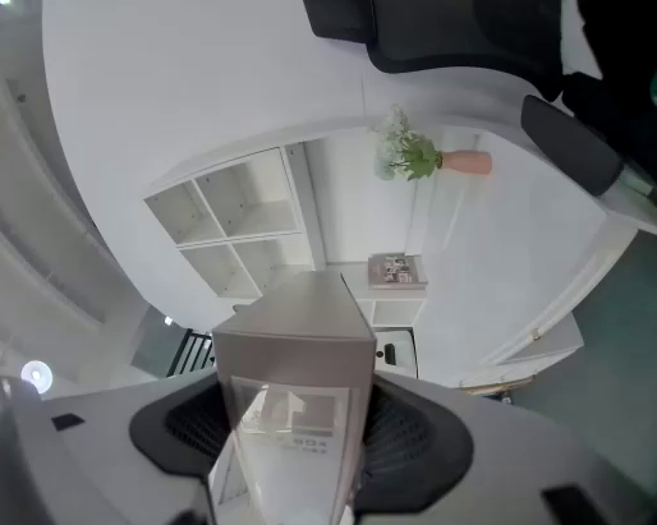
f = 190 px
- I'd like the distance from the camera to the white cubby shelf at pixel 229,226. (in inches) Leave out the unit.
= 28.2
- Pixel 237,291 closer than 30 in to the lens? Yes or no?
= No.
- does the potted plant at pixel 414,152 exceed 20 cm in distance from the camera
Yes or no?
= Yes.
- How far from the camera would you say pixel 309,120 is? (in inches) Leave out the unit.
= 21.6
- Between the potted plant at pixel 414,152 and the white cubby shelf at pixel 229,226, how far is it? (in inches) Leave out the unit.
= 26.8
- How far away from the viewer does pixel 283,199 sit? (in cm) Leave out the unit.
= 84.3
